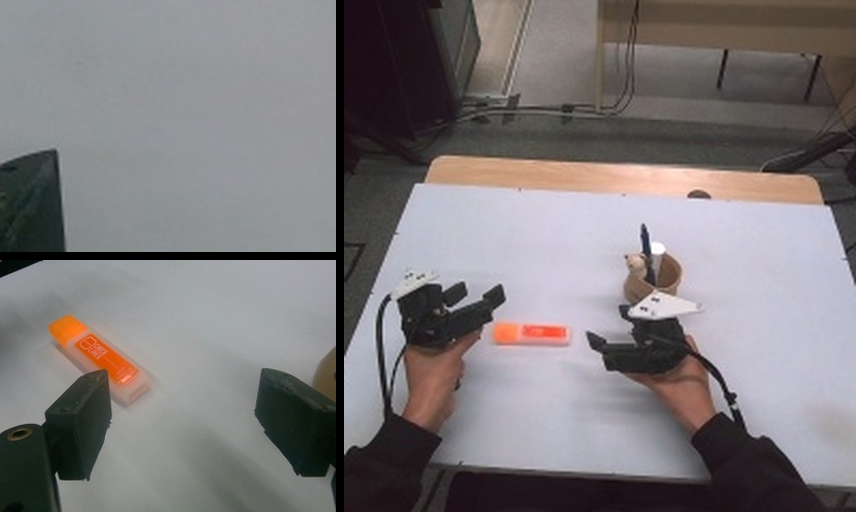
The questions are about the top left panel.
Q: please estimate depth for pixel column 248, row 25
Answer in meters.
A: 0.304 metres
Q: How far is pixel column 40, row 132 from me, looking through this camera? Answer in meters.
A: 0.196 metres
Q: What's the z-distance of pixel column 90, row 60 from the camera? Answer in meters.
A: 0.234 metres
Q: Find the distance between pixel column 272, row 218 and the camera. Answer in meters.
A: 0.207 metres
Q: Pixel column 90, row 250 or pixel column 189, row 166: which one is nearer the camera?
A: pixel column 90, row 250
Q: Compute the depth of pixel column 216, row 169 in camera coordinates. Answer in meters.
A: 0.215 metres
